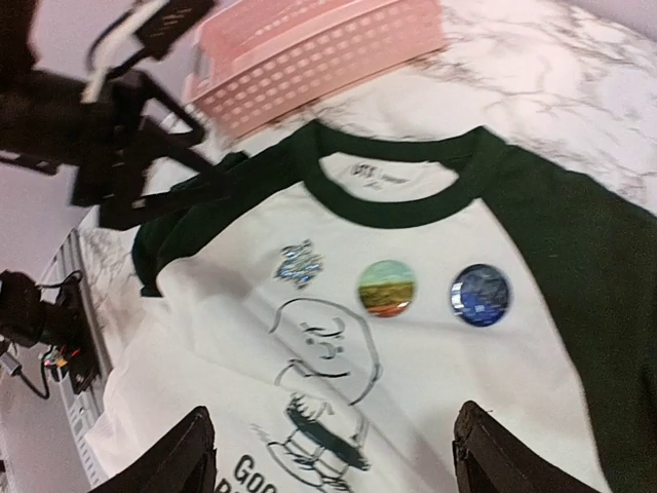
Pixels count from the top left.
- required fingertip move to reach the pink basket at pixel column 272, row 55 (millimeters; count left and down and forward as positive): +55, -127, +290
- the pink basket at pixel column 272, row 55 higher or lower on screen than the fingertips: higher
